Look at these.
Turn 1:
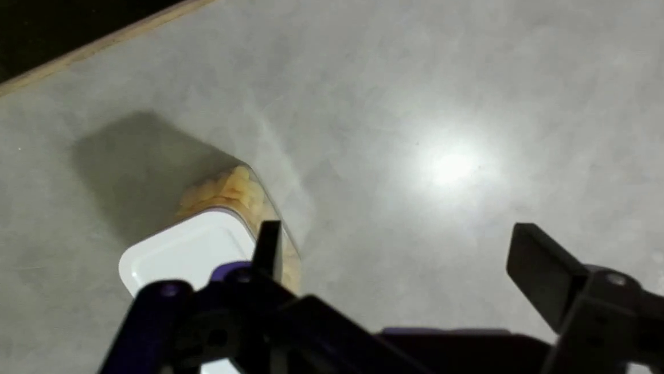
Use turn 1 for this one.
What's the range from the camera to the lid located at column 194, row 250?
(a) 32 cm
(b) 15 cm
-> (a)
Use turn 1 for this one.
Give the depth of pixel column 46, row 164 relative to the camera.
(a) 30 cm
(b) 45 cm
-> (b)
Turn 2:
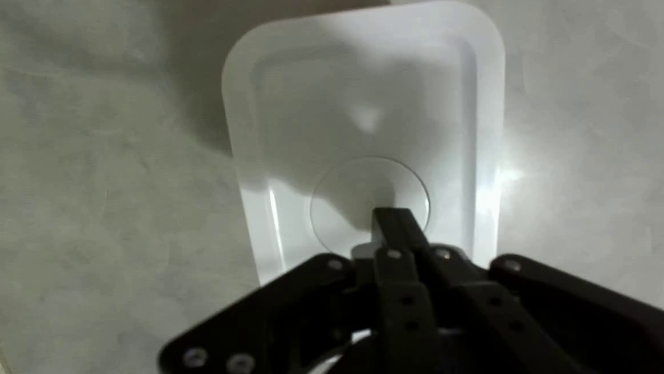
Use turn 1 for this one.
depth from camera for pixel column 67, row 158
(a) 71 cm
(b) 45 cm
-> (b)
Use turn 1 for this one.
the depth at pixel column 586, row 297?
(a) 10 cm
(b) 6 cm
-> (a)
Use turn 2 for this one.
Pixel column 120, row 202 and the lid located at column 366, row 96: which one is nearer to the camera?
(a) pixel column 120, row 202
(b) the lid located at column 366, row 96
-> (b)
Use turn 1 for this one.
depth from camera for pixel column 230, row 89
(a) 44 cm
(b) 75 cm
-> (a)
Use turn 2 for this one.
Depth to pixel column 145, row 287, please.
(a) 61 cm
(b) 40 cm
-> (b)
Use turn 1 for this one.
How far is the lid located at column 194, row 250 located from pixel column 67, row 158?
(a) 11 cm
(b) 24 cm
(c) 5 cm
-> (b)
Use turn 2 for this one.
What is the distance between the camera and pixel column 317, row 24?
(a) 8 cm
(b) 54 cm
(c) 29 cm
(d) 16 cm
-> (d)
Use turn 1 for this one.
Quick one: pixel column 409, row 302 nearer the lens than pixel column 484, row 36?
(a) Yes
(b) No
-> (b)
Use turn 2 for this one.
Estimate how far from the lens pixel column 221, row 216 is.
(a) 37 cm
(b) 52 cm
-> (a)
